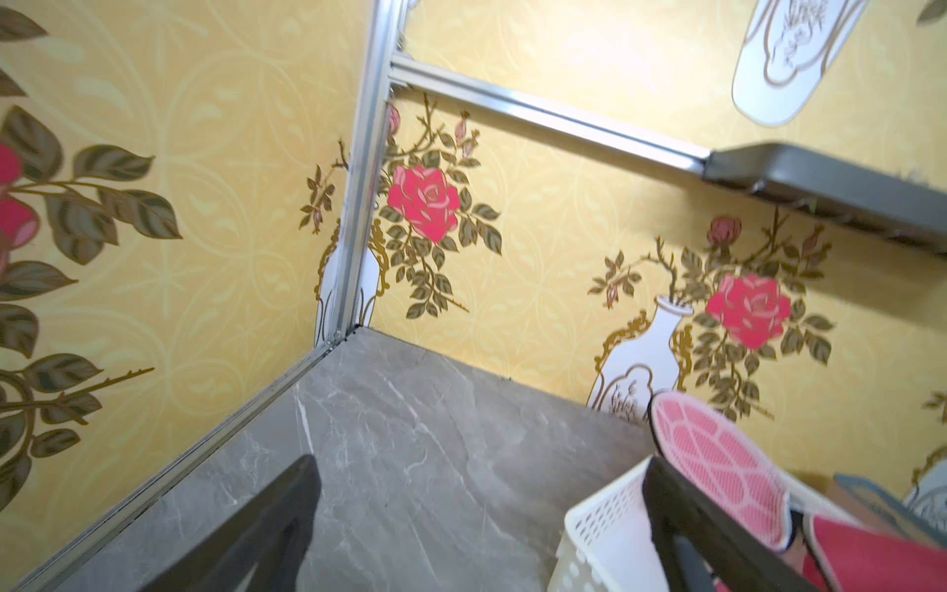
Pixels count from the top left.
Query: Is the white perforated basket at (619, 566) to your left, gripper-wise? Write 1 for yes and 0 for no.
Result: 0
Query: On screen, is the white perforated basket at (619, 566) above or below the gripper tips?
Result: below
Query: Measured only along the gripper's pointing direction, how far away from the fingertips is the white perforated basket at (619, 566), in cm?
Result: 11.3
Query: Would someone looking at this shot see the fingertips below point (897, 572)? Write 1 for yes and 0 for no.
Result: 0
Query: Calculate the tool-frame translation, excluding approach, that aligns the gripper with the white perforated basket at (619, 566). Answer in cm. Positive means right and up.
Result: (14.2, -29.0)
